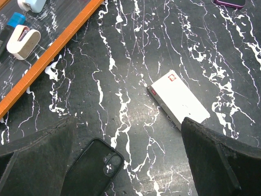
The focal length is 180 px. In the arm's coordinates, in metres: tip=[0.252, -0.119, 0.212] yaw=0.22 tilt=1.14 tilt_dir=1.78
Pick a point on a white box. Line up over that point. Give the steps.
White box: pixel (177, 100)
Spot straight below the gripper: (125, 135)
Gap right in the image ≈ 0.096 m
Gap up in the image ≈ 0.063 m
Image right, in the arm's axes = (cos(yaw), sin(yaw)) = (cos(0.22), sin(0.22)) = (0.976, 0.218)
Image up, in the arm's axes = (-sin(yaw), cos(yaw)) = (-0.218, 0.976)
Move = gap right × image right + gap up × image up = 0.096 × (0.976, 0.218) + 0.063 × (-0.218, 0.976) = (0.080, 0.082) m
Target = tip + move = (0.252, -0.119) + (0.080, 0.082) = (0.332, -0.037) m
Length of the move = √(0.080² + 0.082²) = 0.115 m
Already lined up (within 0.02 m)? 0.115 ≥ 0.02, so no
